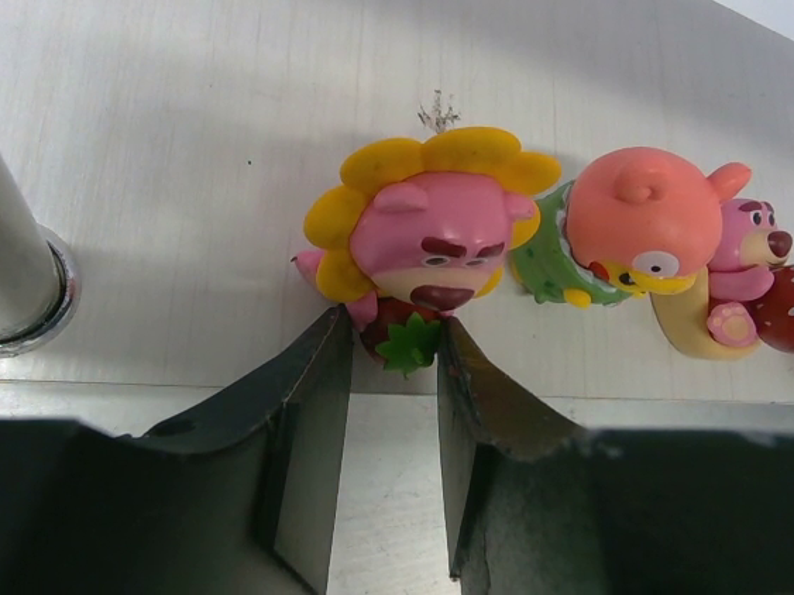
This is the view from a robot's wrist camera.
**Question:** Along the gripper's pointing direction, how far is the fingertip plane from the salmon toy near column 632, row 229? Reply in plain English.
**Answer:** Roughly 1.3 cm ahead of the tips.

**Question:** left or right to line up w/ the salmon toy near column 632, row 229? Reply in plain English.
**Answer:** Right, judging by the image.

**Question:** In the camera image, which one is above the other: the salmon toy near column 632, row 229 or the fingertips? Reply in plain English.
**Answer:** The salmon toy near column 632, row 229 appears above the fingertips in the camera image.

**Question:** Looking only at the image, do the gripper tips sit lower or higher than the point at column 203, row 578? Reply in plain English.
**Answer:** The gripper tips are higher in the image.

